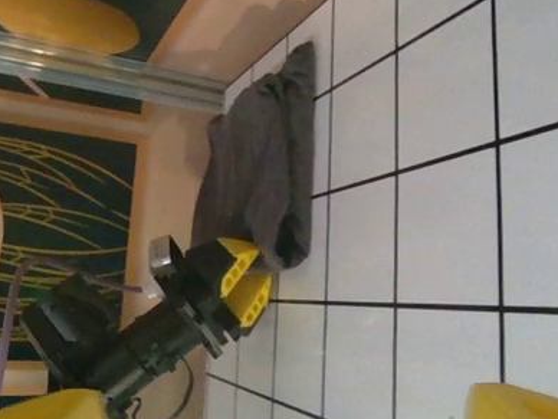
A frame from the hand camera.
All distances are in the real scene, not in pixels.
How much is the distance from the spot at (296,277) to the spot at (384,10)? Roughly is fine.
26 centimeters
Distance between the spot at (440,244) and the spot at (276,15) please
Roughly is fine.
37 centimeters
Which is at a greater distance from the camera, the spot at (524,244) or the spot at (384,10)?
the spot at (384,10)
How far away does the spot at (168,324) sit from the point where this was shot? Roughly is fine.
52 centimeters
How do the spot at (440,244) and the spot at (296,277) compare, which is closer to the camera?
the spot at (440,244)
